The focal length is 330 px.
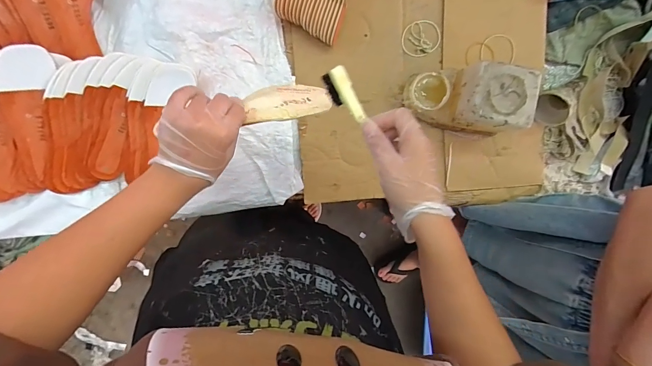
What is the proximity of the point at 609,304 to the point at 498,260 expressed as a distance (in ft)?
0.813

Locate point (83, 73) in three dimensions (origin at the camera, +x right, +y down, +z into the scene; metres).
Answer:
(-0.408, -0.184, 0.559)

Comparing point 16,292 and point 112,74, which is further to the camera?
point 112,74

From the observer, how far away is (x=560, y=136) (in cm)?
73.2

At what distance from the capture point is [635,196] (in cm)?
42.1

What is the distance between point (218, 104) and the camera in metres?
0.374

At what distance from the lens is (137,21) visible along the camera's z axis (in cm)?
59.7

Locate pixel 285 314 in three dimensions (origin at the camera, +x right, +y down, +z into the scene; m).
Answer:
(-0.039, 0.126, 0.318)

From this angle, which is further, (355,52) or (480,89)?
(355,52)

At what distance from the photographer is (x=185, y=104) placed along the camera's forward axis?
1.209 ft

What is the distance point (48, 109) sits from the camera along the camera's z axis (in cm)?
55.9

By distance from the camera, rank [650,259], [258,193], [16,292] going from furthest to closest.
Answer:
[258,193] → [650,259] → [16,292]

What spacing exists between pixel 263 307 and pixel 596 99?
824 millimetres

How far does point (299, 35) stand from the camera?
63.3 centimetres

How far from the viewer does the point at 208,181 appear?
38.9cm

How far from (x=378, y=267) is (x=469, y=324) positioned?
1.118m

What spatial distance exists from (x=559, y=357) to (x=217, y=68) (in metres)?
0.777

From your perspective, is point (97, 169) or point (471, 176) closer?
point (97, 169)

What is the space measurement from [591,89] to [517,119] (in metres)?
0.312

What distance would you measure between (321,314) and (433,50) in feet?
1.836

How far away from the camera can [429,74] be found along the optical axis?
624 mm

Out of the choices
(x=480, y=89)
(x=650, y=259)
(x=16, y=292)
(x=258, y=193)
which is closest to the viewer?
(x=16, y=292)

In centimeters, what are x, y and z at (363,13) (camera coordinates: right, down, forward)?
(7.1, -32.4, 63.5)
